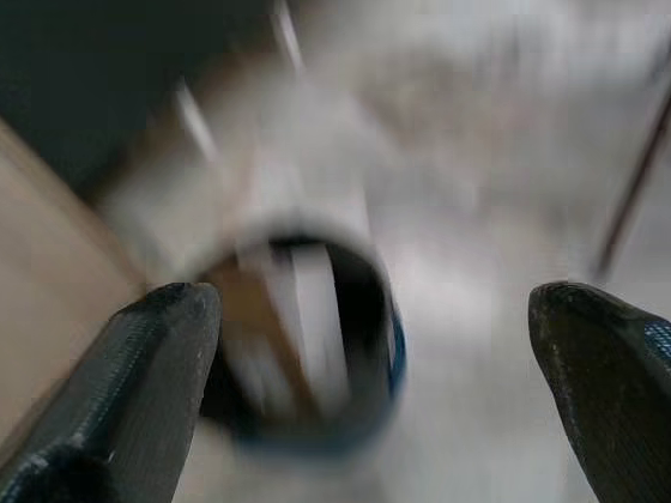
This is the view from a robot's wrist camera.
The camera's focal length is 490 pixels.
> Distance between the point at (128, 385) and the point at (590, 406) please
Give it in inches. A rough figure will do. Digits only.
3
> What's the range from the camera to the point at (368, 195), in inches? A rough figure will do. Digits only.
41
> Camera distance of the point at (270, 491), in inches? A rough figure will do. Digits only.
30
